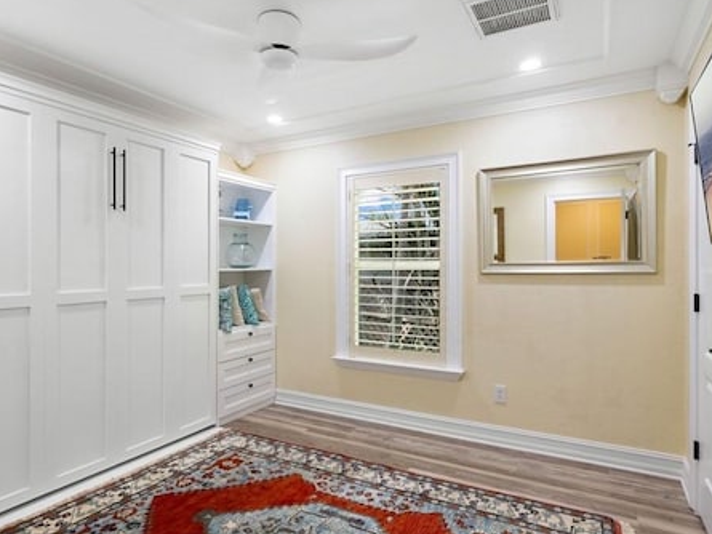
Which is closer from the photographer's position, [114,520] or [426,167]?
[114,520]

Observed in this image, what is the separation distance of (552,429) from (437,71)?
8.44 ft

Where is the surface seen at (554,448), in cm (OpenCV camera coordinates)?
(139, 127, 314)

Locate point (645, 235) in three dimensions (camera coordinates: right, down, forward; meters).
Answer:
(1.85, -0.20, 2.87)

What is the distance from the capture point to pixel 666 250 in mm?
2827

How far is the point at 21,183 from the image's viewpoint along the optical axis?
239 cm

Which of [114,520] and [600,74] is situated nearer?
[114,520]

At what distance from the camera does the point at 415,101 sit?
340cm

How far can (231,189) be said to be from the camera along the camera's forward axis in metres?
4.25

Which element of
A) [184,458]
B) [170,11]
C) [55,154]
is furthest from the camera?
[184,458]

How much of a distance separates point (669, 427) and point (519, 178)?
188 centimetres

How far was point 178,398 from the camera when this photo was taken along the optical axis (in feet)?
10.7

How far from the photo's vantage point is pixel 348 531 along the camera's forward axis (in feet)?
7.16

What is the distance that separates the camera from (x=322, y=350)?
408 centimetres

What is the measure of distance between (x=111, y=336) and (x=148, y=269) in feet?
1.62

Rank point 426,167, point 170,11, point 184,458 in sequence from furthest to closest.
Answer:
point 426,167 → point 184,458 → point 170,11

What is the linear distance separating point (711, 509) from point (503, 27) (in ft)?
8.47

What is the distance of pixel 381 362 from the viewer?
378 cm

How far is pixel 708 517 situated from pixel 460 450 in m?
1.42

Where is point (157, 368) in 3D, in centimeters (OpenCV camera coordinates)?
(-138, 70, 310)

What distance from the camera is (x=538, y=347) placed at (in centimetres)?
320

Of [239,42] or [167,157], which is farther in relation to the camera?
[167,157]

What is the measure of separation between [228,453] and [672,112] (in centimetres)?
364
